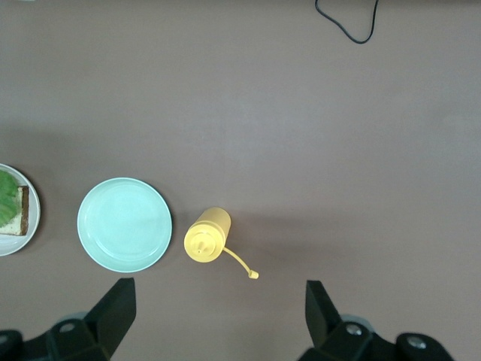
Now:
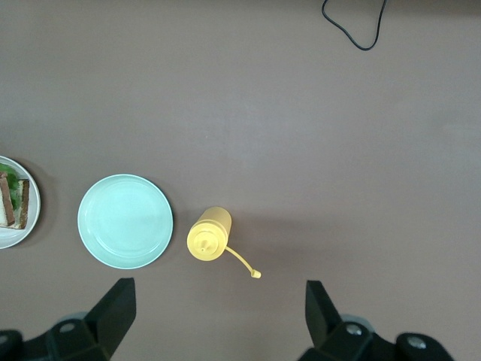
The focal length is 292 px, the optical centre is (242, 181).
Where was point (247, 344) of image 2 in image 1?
[251, 345]
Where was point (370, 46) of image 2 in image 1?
[365, 39]
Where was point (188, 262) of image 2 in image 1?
[187, 264]
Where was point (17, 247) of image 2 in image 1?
[19, 254]
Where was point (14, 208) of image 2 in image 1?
[14, 215]
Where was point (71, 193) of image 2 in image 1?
[70, 198]
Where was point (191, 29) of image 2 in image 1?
[183, 30]
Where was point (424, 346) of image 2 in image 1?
on the gripper
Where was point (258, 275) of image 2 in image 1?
[256, 276]
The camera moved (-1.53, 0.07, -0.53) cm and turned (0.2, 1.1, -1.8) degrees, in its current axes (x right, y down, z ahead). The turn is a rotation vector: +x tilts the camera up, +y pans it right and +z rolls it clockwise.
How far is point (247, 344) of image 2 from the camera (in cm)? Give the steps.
Same point in image 1: (251, 345)
Lens distortion: small
Corrected for the turn = (251, 345) rotated by (-0.2, -1.1, 1.8) degrees = (240, 346)
Parallax in x = 240 - 247 = -7 px, too small to triangulate
Depth by eye ≈ 63.6 cm
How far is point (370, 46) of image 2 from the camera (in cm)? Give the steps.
Same point in image 1: (365, 39)
Lens distortion: small
Corrected for the turn = (365, 39) rotated by (-0.2, -1.1, 1.8) degrees = (363, 45)
Parallax in x = 363 - 370 = -7 px, too small to triangulate
Depth by eye ≈ 59.4 cm
